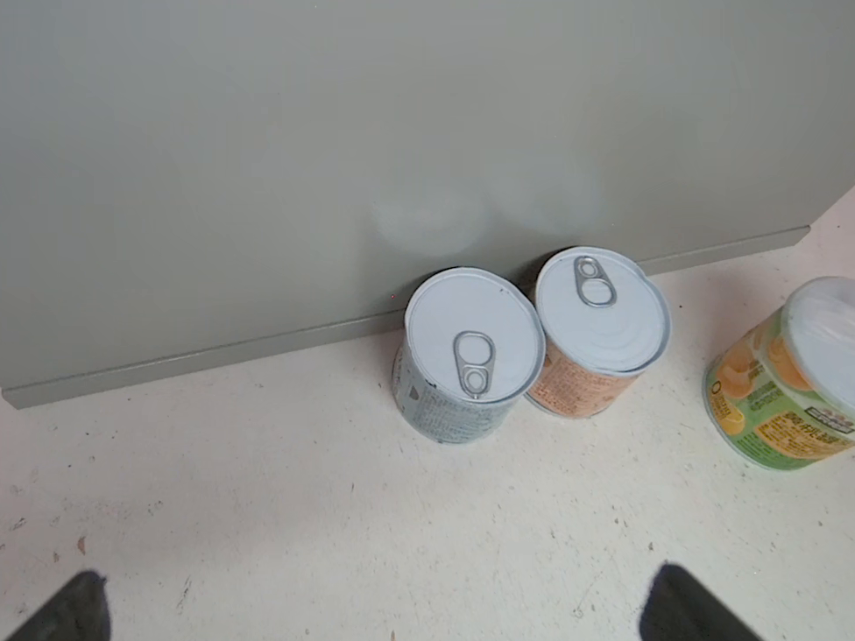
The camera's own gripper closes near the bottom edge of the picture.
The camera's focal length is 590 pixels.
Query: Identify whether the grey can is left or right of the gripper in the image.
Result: Right
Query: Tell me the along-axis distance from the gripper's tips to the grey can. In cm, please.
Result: Roughly 20cm
